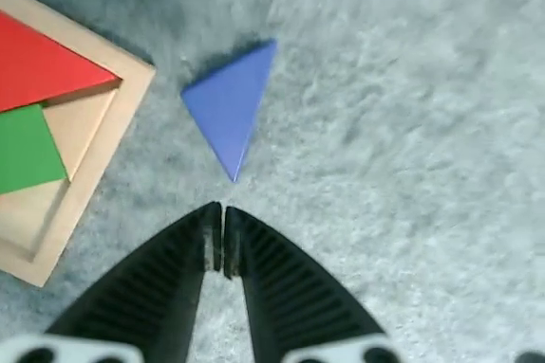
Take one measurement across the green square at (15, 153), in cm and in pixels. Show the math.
Physical size ≈ 3.4 cm
Edge pixels: (5, 112), (24, 187)
Size in pixels = √((24 − 5)² + (187 − 112)²) = 77 px
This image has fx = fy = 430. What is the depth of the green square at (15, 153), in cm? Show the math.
Depth = focal length × physical size ÷ size in pixels = 430 × 3.4 ÷ 77 = 19.0 cm
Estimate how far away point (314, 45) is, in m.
0.188
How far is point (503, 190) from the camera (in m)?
0.206
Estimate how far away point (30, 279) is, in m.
0.206
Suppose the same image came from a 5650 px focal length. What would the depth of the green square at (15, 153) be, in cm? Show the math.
Depth = focal length × physical size ÷ size in pixels = 5650 × 3.4 ÷ 77 = 249.5 cm
